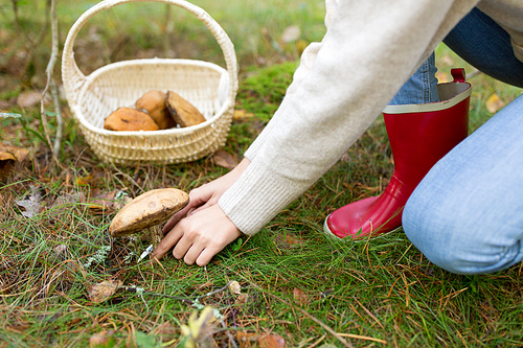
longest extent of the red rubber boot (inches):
13
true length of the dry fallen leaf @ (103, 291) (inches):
2
